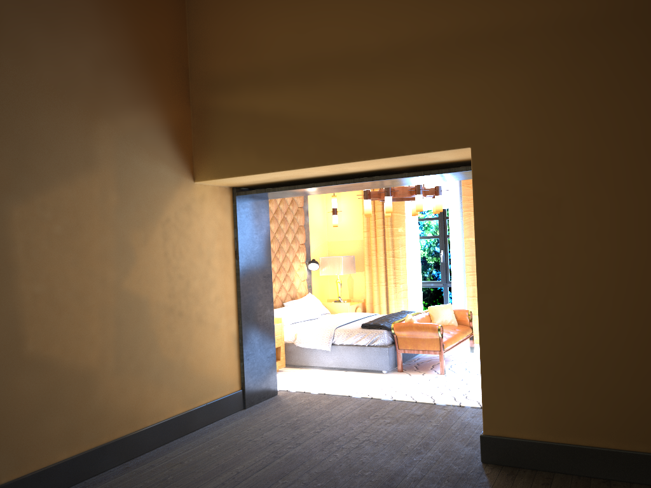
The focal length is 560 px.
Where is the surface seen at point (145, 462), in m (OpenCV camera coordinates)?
(-1.35, 1.56, 4.23)

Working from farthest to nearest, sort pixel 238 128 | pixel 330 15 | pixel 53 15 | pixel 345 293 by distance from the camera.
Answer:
pixel 345 293, pixel 238 128, pixel 330 15, pixel 53 15

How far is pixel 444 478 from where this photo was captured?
3.69 meters

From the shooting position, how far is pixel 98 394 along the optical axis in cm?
408

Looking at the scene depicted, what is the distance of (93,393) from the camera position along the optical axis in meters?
4.05

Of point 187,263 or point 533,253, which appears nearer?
point 533,253

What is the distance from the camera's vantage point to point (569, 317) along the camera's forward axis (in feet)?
12.0

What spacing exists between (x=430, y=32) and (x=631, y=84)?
138cm

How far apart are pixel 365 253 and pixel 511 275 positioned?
5.56 metres

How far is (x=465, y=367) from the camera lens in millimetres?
6959

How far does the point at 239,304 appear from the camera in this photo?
5567 mm

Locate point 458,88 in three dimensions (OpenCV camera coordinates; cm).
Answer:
(93, -118, 395)

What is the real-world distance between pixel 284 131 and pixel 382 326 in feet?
10.4

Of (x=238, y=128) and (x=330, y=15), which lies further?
(x=238, y=128)

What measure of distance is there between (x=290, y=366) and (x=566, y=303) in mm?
4532

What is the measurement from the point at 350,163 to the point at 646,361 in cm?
242

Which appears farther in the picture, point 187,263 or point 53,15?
point 187,263

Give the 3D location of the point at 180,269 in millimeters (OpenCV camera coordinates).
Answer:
(-1257, 115, 4878)

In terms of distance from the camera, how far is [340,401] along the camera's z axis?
18.7ft

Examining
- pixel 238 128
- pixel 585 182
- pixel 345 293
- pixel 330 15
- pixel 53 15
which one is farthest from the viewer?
pixel 345 293

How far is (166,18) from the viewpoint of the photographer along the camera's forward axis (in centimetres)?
484

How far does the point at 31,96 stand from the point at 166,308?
1903 millimetres

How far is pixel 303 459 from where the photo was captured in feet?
13.7
